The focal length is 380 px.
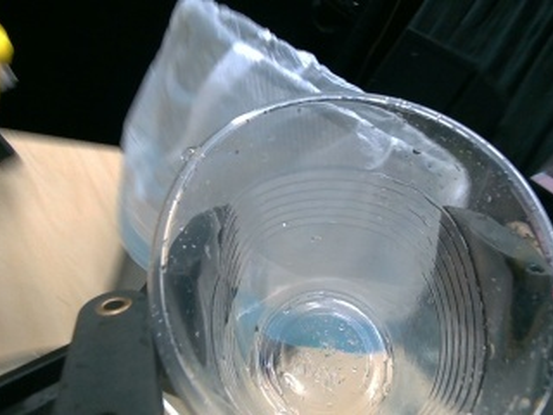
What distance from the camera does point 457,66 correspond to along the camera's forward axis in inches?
58.89

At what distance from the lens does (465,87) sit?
1483mm

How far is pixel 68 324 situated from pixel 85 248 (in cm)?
10.0

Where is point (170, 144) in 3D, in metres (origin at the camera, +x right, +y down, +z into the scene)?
(-0.062, -0.037, 0.226)

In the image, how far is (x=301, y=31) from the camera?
1477 millimetres

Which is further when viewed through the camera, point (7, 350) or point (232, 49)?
point (7, 350)

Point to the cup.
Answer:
[356,286]

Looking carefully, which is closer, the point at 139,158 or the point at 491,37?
the point at 139,158

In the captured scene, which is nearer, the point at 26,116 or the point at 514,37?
the point at 26,116

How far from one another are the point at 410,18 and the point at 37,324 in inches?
69.18

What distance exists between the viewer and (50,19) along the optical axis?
3.230 ft

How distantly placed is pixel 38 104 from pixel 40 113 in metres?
0.028

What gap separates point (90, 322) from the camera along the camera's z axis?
68mm

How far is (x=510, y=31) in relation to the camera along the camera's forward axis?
5.853 ft

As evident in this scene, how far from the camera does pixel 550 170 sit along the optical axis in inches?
60.95

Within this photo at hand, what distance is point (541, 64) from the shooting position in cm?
170.2

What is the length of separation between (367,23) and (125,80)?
98.7cm

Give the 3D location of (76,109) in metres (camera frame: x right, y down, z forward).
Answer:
(-0.599, -0.295, 1.172)
